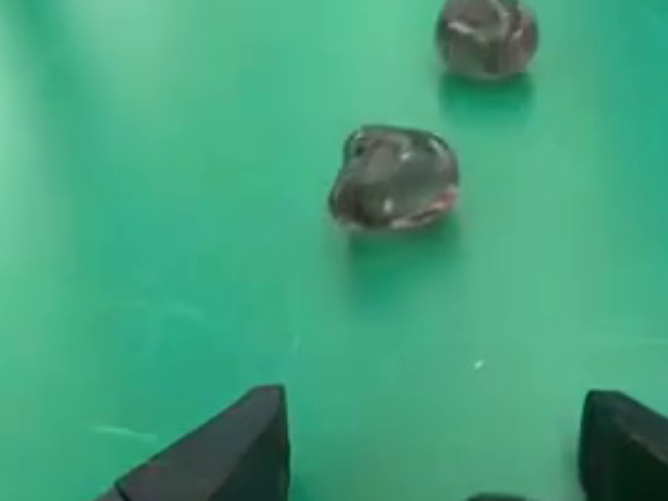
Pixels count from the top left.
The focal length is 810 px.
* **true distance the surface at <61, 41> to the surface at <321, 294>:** 0.12 m
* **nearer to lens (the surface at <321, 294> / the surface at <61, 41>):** The surface at <321, 294>
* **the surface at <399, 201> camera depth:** 0.14 m
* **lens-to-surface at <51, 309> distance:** 0.14 m
